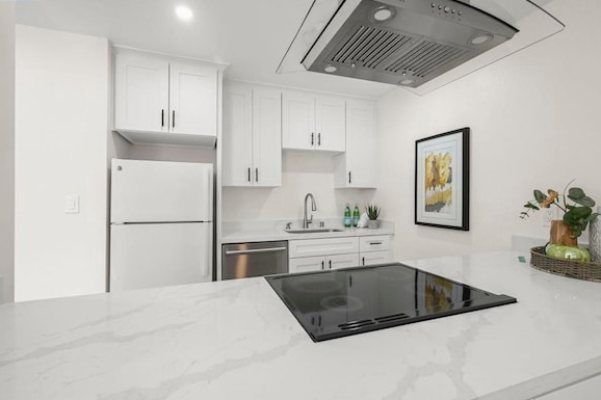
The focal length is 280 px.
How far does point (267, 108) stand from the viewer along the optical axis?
114 inches

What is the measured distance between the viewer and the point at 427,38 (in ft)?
3.03

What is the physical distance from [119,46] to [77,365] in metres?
2.40

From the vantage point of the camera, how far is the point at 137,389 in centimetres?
47

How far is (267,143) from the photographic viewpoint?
2.88 metres

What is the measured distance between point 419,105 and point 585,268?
1.90m

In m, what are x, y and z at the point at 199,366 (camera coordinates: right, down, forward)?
(-0.19, 0.32, 0.53)

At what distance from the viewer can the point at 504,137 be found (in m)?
1.89

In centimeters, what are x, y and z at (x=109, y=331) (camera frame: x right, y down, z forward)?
(-46, 32, 68)

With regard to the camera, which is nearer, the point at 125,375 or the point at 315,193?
the point at 125,375

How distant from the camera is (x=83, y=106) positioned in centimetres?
209

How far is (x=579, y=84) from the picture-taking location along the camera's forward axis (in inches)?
59.8

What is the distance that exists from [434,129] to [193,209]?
2139 mm

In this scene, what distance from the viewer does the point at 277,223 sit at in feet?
10.4

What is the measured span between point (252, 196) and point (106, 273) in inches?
57.9

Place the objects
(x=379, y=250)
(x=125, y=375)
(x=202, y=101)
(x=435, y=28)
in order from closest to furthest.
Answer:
(x=125, y=375)
(x=435, y=28)
(x=202, y=101)
(x=379, y=250)

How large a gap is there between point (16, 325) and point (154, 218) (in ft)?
4.84

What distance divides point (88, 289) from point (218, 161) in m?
1.35

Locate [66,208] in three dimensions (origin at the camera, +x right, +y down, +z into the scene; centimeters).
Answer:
(-167, 6, 205)

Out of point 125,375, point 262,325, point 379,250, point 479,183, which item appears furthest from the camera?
point 379,250

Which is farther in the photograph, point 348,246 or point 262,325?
point 348,246

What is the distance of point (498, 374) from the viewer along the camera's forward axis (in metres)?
0.51

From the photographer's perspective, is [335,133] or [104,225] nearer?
[104,225]
